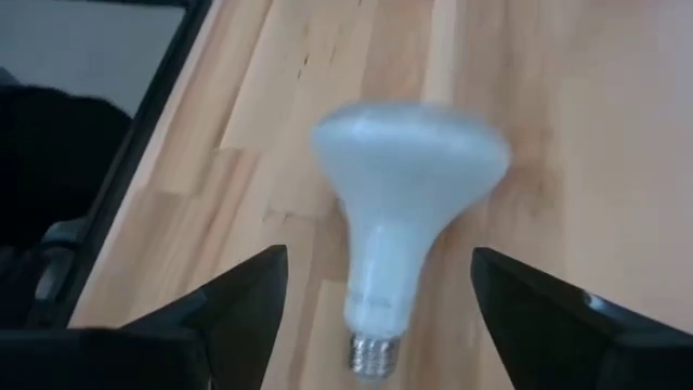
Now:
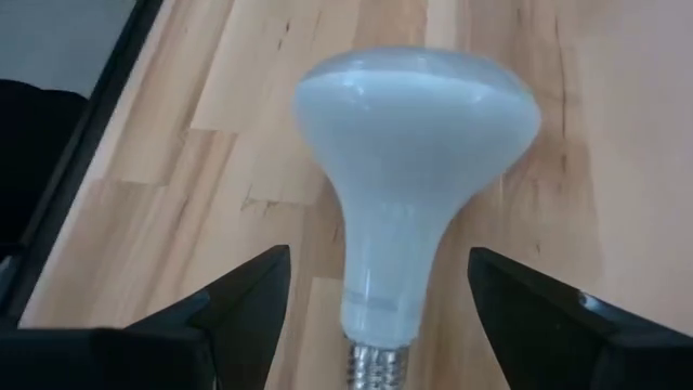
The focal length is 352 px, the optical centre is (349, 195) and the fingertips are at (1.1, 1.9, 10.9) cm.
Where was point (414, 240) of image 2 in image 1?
[406, 251]
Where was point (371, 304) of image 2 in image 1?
[369, 302]
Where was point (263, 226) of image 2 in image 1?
[281, 235]
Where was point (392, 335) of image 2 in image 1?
[386, 327]
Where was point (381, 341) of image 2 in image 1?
[377, 332]
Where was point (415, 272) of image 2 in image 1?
[406, 277]
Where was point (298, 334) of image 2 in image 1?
[307, 328]
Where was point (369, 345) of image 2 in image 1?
[367, 336]
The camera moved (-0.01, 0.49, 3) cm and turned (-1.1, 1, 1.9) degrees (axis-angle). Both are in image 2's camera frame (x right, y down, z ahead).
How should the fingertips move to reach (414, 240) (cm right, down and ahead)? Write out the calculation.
In image 1: (406, 251)
Lens distortion: small
With the camera's turn undone = (406, 251) rotated by (1.1, -1, -1.9) degrees = (401, 242)
Parallax in x = 401 - 414 = -13 px
Pixels from centre = 401 - 349 = 52 px
Depth = (focal length * move right - pixels from centre * move ahead) / parallax = (352 * (-0.01) - 52 * 3) / (-13) = (-3.52 - 156) / (-13) = -159.52 / (-13) = 12.3 cm
Right of the camera = (x - centre x) * depth / focal length = (414 - 349) * 12.3 / 352 = 2.3 cm
Down from the camera = (y - centre y) * depth / focal length = (240 - 195) * 12.3 / 352 = 1.6 cm
Offset = (right, down, depth) - fingertips = (2.3, 1.6, 12.3) - (1.1, 1.9, 10.9) = (1.2, -0.3, 1.4) cm
Between the fingers? maybe
